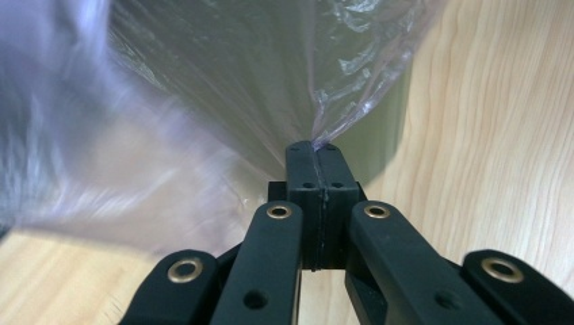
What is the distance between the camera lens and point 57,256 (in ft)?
0.95

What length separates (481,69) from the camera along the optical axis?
25.4 cm

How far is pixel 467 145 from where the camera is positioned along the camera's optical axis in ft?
0.72

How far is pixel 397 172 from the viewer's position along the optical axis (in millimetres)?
224

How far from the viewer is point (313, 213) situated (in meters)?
0.09

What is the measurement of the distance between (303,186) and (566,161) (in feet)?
0.67

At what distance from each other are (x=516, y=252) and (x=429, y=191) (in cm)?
5.9

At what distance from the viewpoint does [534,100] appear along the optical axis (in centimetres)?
22.2

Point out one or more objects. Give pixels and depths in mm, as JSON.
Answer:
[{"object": "bin wall", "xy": [387, 133], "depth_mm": 246}]

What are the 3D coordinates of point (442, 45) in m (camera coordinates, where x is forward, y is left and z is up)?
(0.285, -0.151, 0.115)

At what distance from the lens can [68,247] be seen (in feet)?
0.96

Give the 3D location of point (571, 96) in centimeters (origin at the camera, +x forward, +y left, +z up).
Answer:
(21.4, -20.9, 4.8)

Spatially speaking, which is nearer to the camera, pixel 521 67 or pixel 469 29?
pixel 521 67

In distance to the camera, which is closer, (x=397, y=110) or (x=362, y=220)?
(x=362, y=220)

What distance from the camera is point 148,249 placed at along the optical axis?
25.7cm

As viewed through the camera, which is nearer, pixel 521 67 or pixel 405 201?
pixel 405 201

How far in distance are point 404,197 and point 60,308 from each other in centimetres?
30.4

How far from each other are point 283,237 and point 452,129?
214 mm
